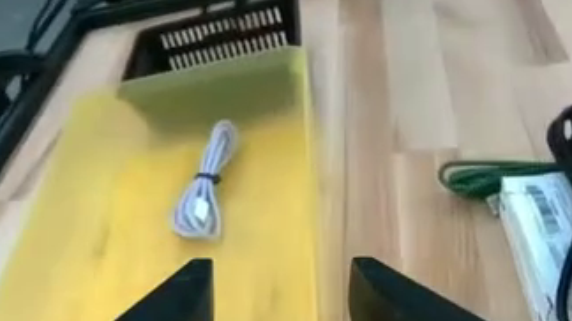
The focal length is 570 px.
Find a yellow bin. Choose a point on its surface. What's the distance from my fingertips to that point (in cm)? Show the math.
Where the fingertips would meet: pixel (288, 285), depth ≈ 11.0 cm
Yellow bin: pixel (99, 249), depth ≈ 42.9 cm
Ahead = object depth - fingertip depth = 42.9 - 11.0 = 31.9 cm
Right of the fingertips ≈ -11.2 cm
Down from the fingertips ≈ 2.9 cm
Straight-line distance = sqrt(ahead^2 + right^2 + down^2) = sqrt(31.9^2 + (-11.2)^2 + 2.9^2) = 33.9 cm
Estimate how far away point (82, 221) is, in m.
0.432
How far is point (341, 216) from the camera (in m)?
0.384
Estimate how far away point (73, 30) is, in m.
0.710
